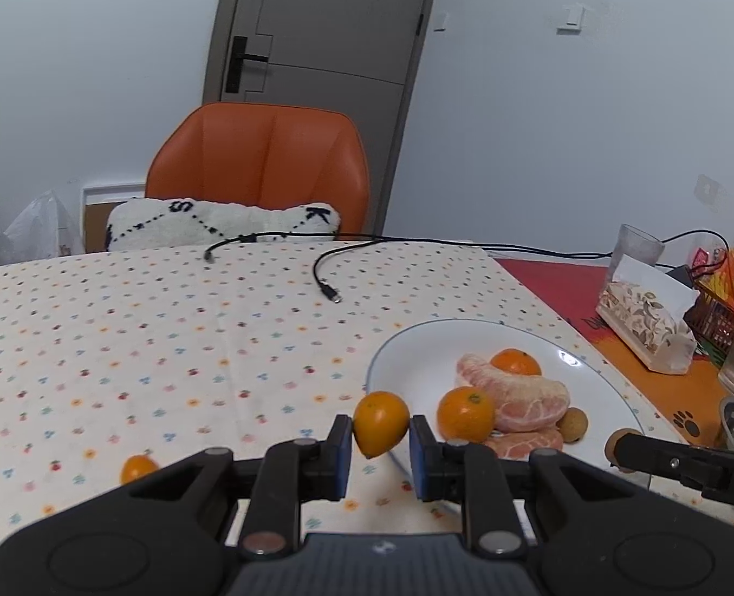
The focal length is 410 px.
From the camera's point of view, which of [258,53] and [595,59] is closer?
[595,59]

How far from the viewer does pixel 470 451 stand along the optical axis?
0.097 metres

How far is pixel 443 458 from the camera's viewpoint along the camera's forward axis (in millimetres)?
104

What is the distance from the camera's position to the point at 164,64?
3.994ft

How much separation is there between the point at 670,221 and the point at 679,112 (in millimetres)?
265

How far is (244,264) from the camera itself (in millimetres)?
437

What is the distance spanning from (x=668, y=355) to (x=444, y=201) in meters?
1.203

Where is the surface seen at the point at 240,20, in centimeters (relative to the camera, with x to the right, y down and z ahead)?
(-49.4, -108.2, 123.4)

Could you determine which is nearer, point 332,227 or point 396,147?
point 332,227

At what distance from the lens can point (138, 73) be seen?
119.2 cm

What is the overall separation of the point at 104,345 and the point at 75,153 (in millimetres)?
1481

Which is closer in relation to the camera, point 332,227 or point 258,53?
point 332,227

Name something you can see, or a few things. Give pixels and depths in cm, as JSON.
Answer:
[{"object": "glossy orange kumquat", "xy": [381, 423], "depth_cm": 14.0}]

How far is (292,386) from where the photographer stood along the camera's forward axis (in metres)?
0.281

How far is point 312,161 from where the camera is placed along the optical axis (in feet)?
2.671

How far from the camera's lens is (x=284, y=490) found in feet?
0.249

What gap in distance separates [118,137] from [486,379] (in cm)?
162.4

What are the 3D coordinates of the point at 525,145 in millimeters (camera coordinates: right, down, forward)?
(476, -473, 1103)
